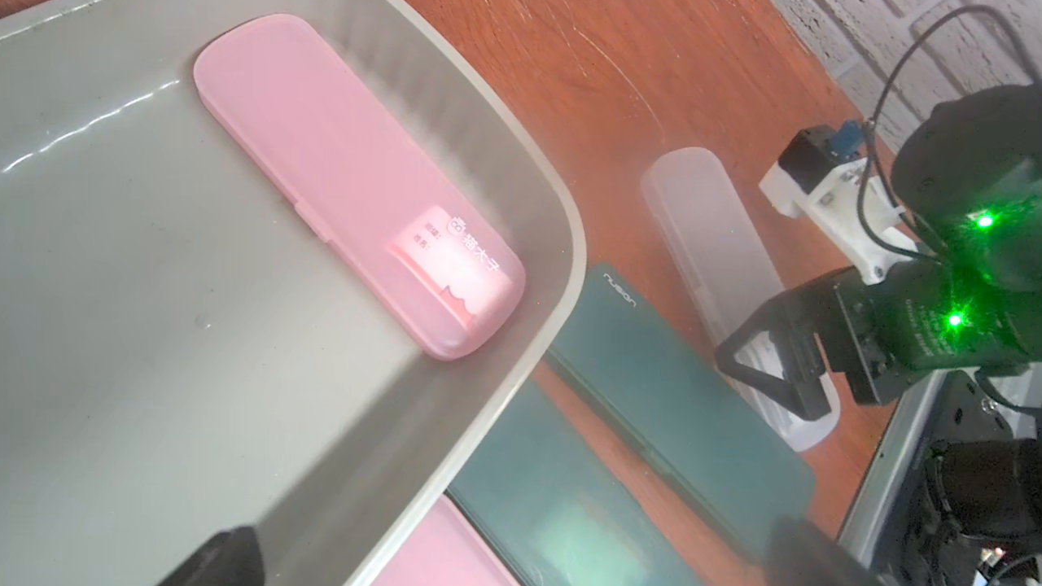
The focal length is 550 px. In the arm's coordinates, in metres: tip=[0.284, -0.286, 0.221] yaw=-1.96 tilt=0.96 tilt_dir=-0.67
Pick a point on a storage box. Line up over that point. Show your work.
Storage box: pixel (47, 281)
Going straight down, the gripper lands at: (388, 522)
Gap right in the image ≈ -0.154 m
Gap up in the image ≈ 0.094 m
Image right, in the arm's axes = (cos(yaw), sin(yaw)) = (cos(-1.96), sin(-1.96)) = (-0.379, -0.925)
Image up, in the arm's axes = (-sin(yaw), cos(yaw)) = (0.925, -0.379)
Move = gap right · image right + gap up · image up = -0.154 · (-0.379, -0.925) + 0.094 · (0.925, -0.379) = (0.145, 0.107) m
Target = tip + move = (0.284, -0.286) + (0.145, 0.107) = (0.429, -0.179) m
Distance to move = √(0.145² + 0.107²) = 0.180 m
Lined up before the move (within 0.02 m)? 0.180 ≥ 0.02, so no
